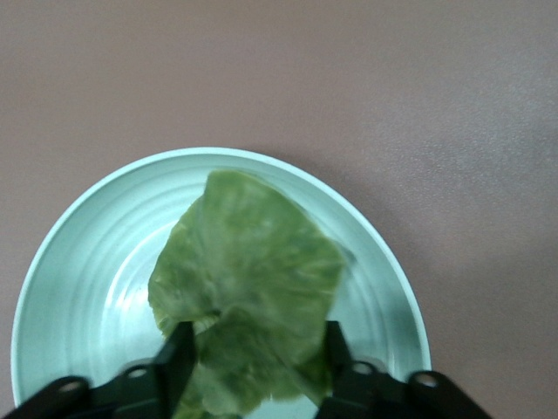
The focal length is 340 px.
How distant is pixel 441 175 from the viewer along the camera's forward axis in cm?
16.2

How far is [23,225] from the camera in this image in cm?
20.2

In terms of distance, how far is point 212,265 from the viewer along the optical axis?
152 millimetres

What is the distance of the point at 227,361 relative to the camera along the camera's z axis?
149 millimetres

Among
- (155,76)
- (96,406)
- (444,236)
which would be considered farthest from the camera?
(155,76)

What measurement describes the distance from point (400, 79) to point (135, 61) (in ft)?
0.480

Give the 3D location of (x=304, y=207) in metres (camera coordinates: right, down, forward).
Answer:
(0.011, -0.002, 0.154)

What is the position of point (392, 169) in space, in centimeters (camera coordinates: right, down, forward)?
(5.5, -2.0, 16.6)

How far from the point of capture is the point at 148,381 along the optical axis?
108mm

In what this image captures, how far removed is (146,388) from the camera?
10.3cm

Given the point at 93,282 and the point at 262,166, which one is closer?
the point at 262,166

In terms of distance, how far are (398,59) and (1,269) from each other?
257 millimetres

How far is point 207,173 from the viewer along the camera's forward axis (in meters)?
0.163

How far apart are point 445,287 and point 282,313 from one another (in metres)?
0.080

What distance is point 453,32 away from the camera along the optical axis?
163 millimetres

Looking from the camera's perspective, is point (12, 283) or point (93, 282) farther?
point (12, 283)

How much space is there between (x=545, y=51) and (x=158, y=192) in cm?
19.7

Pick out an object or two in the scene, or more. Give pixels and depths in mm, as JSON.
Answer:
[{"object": "mint plate", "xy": [78, 271], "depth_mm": 175}, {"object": "lettuce", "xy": [248, 289], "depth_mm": 149}]
